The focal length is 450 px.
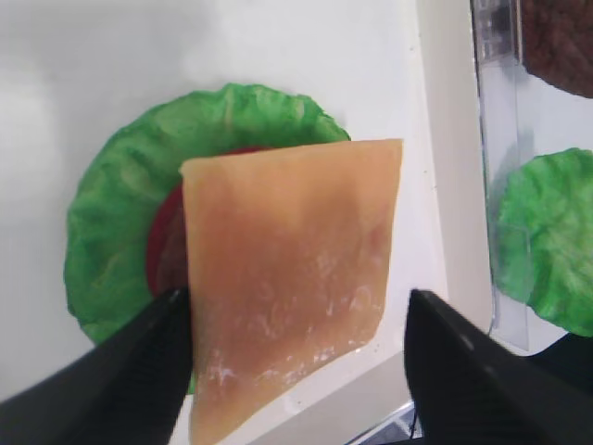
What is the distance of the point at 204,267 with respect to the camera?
0.379 feet

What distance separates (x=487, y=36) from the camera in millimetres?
230

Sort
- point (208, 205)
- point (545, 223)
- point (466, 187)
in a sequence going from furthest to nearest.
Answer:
point (545, 223) > point (466, 187) > point (208, 205)

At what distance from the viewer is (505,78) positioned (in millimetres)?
240

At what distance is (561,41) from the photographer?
217mm

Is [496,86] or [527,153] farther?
[527,153]

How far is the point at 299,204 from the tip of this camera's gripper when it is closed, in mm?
29

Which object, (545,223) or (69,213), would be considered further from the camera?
(545,223)

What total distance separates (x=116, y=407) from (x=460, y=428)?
0.202 feet

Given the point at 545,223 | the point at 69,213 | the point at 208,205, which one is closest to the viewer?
the point at 208,205

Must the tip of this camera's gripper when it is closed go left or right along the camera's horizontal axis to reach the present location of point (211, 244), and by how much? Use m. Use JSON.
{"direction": "left", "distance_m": 0.023}

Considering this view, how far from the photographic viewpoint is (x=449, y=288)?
26.3 cm

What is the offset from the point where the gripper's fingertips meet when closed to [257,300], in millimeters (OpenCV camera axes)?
(-12, 0, 7)

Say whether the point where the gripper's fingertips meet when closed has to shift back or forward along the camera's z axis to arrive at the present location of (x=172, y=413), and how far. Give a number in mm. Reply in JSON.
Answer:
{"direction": "back", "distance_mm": 18}

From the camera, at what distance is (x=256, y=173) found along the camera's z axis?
0.395 feet

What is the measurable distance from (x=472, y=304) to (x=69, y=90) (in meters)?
0.23

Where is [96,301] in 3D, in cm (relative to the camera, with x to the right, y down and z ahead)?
(-6.6, 3.3, 15.0)

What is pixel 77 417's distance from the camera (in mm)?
64

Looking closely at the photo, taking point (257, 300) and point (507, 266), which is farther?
point (507, 266)

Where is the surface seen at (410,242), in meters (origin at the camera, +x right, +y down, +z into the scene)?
(0.060, 0.022, 0.243)

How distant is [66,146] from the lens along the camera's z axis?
157 mm

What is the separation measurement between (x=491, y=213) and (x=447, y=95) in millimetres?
83

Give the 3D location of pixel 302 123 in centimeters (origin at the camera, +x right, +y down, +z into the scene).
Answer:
(0.2, -3.0, 17.2)

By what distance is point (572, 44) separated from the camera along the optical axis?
0.21 metres

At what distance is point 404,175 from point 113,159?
0.14m

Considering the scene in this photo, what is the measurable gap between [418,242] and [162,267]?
14.9cm

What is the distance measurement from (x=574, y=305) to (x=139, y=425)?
0.27 meters
